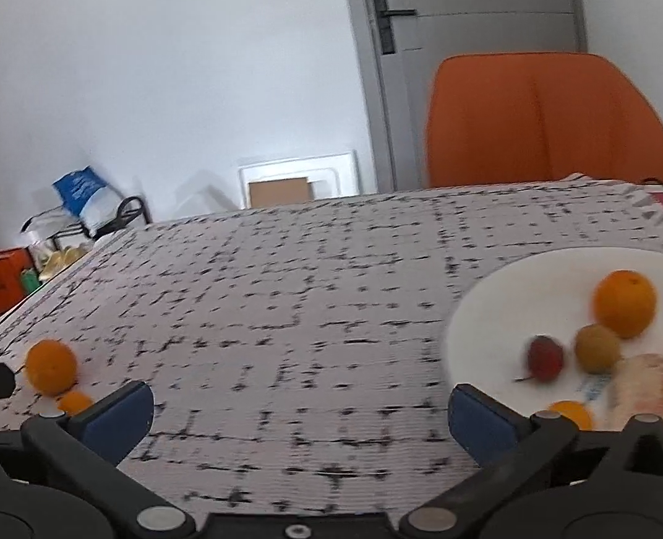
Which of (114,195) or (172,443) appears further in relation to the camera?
(114,195)

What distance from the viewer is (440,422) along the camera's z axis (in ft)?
0.707

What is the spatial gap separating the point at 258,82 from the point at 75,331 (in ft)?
4.969

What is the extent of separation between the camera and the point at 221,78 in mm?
1659

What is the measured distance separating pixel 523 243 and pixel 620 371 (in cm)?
18.8

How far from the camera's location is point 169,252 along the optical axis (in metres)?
0.486

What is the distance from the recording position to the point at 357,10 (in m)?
1.479

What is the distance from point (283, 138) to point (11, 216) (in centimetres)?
156.1

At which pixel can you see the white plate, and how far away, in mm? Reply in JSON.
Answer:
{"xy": [502, 301], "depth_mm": 253}

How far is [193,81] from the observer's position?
167.5 cm

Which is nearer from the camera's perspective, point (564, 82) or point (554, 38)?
point (564, 82)

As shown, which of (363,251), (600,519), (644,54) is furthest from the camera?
(644,54)

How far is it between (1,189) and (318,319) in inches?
95.47

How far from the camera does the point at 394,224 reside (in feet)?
1.462

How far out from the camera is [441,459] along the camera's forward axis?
0.195 meters

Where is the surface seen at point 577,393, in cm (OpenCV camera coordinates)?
(12.7, 6.3, 20.7)

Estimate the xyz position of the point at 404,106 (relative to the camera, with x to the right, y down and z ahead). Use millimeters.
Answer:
(276, -598, 1621)

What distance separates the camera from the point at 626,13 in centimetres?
104.7
